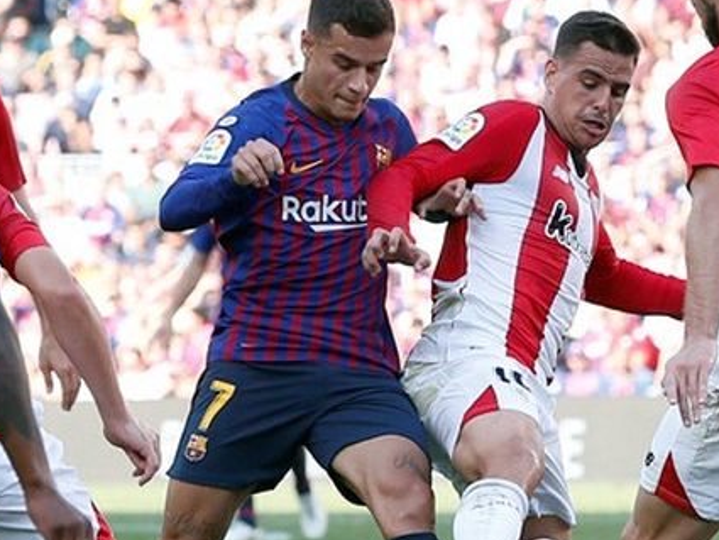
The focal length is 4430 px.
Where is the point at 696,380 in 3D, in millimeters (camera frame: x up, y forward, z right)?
(-292, 11767, 895)

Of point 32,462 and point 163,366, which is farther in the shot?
point 163,366

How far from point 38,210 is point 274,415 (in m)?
26.6

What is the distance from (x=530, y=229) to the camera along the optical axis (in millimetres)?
14293

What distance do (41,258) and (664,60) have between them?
3010 centimetres

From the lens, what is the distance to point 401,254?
13.0 metres

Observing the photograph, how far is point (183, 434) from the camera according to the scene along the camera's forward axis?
14570 millimetres

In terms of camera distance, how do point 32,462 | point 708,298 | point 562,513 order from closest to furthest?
point 32,462 → point 708,298 → point 562,513

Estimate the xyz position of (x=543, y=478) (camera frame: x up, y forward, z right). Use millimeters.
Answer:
(-655, 13947, 581)

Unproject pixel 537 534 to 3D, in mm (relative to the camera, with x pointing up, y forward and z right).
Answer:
(-847, 14214, 570)

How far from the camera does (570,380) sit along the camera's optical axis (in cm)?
3690

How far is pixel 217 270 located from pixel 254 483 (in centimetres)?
2091

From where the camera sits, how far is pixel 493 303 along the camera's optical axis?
1415 centimetres

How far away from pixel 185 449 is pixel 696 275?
8.79 ft

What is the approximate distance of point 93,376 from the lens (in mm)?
11060

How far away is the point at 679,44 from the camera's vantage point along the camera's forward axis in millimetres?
40886

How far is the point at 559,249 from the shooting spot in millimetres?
14419

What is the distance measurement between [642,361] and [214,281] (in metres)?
3.64

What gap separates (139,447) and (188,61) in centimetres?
3280

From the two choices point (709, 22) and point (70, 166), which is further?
point (70, 166)

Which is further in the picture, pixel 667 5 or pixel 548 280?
pixel 667 5

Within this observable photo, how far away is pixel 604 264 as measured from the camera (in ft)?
50.0

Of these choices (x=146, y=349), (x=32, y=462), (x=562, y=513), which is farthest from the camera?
(x=146, y=349)
